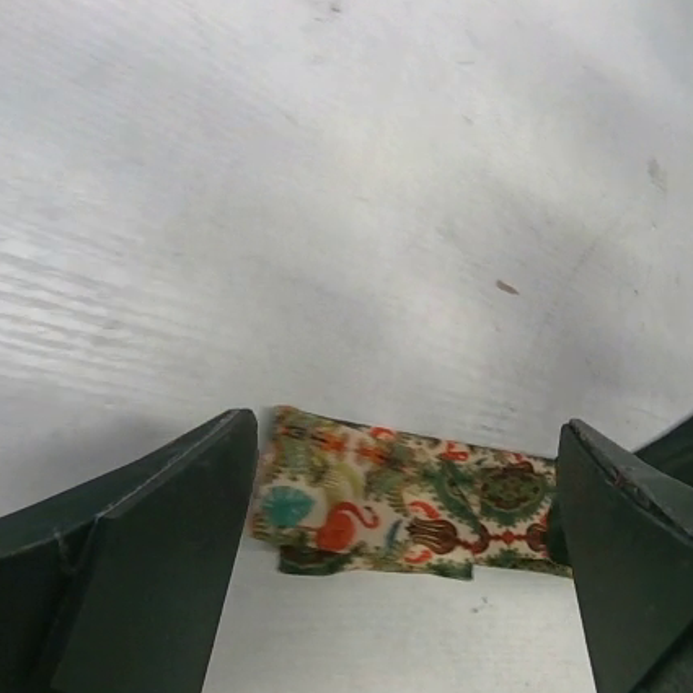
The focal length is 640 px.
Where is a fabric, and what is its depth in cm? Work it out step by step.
Position in the image: (351, 496)
Edges: (404, 571), (431, 438)
Size in the image = √((431 − 404)² + (571 − 438)²) = 136 px
Physical size ≈ 4.8 cm
Distance from the camera = focal length × physical size ÷ size in the image = 640 × 4.8 ÷ 136 = 22.6 cm
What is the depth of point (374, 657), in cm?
22.8
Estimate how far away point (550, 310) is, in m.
0.287
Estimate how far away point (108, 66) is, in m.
0.180
